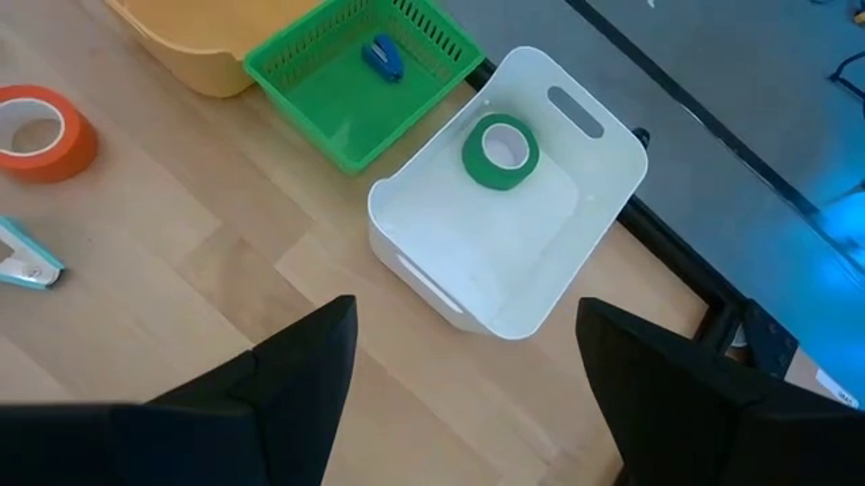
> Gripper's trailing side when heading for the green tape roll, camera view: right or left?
Left
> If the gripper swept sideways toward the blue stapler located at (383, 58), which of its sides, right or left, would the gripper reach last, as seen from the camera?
Left
